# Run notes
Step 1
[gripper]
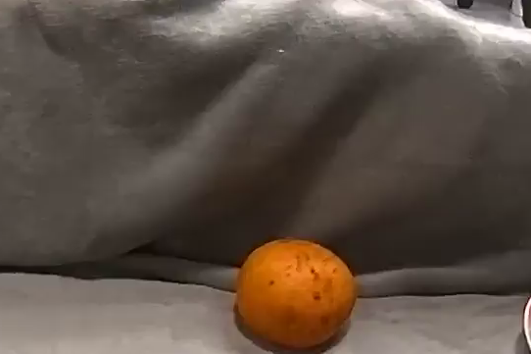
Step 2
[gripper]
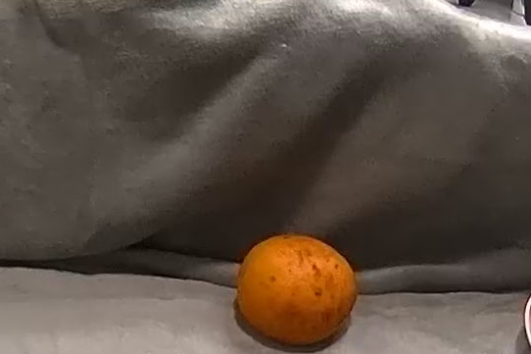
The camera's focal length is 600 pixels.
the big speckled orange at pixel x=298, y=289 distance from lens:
34.7 centimetres
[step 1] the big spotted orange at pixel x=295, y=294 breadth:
7.4 centimetres
